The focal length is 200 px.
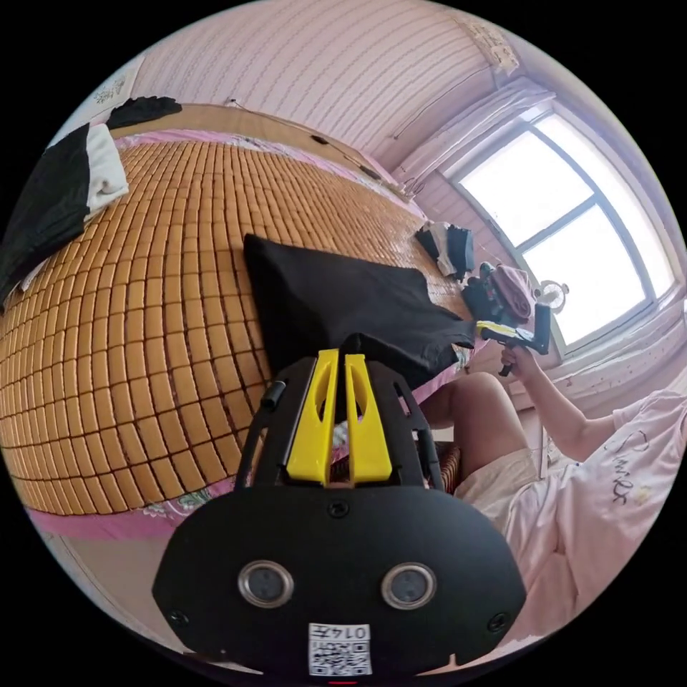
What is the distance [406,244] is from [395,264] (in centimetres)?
26.0

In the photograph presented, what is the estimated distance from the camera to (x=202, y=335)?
0.690 feet

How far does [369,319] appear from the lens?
39.7 cm

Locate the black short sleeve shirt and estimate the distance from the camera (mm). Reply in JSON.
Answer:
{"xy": [337, 300], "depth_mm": 365}

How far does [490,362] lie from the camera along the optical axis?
5.598 feet

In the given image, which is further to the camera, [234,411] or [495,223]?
[495,223]

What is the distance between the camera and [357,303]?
397mm

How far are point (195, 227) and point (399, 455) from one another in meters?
0.417

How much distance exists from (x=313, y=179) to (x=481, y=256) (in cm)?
185.7

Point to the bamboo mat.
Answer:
(143,300)

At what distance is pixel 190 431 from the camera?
165 mm

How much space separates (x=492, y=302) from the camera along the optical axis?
0.808 m

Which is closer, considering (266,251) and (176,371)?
(176,371)

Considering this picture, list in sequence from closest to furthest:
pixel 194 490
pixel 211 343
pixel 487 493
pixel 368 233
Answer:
pixel 194 490 → pixel 211 343 → pixel 487 493 → pixel 368 233

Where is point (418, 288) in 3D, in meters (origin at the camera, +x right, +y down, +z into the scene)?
(0.235, -0.195, 0.597)

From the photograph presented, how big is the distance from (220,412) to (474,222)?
2.431 m

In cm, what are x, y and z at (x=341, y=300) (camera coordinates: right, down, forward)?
(-0.7, -9.1, 37.1)

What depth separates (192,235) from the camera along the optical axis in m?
0.242

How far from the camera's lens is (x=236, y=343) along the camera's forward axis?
0.233 meters
